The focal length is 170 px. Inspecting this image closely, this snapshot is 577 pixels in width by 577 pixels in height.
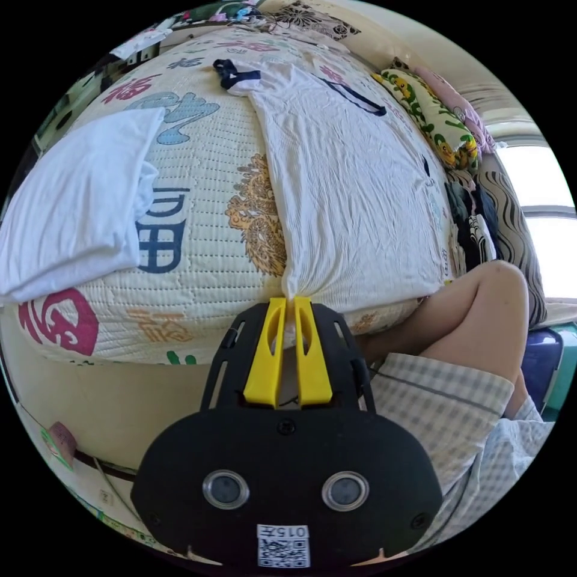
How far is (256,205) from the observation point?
162mm

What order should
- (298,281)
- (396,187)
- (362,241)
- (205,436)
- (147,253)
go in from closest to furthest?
(205,436) → (147,253) → (298,281) → (362,241) → (396,187)

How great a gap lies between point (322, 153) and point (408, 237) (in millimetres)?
236

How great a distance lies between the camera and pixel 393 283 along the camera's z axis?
0.267m

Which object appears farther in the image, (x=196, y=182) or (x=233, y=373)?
(x=196, y=182)

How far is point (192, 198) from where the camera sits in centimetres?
13.1

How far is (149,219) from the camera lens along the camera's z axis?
11.1 cm

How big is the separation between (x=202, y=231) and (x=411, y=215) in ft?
1.343

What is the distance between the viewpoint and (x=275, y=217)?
17.0 cm

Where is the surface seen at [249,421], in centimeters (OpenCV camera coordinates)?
(-1.4, 4.3, 4.6)

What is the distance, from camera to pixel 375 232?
23.8 centimetres

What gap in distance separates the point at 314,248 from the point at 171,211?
152 millimetres

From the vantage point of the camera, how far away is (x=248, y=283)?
160 mm

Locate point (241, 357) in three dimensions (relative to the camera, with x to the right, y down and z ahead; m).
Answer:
(-0.025, 0.031, 0.076)

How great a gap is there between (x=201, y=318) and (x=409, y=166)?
0.608 metres

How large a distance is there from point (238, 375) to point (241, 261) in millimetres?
111

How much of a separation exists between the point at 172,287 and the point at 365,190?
301 millimetres

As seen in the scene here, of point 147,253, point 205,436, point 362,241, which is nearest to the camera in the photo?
point 205,436

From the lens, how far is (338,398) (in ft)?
0.194

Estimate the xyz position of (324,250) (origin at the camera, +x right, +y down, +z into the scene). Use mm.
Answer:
(39, -51, 192)

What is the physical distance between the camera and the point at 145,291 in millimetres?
114

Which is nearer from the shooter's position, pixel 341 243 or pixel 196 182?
pixel 196 182

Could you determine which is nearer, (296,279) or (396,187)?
(296,279)
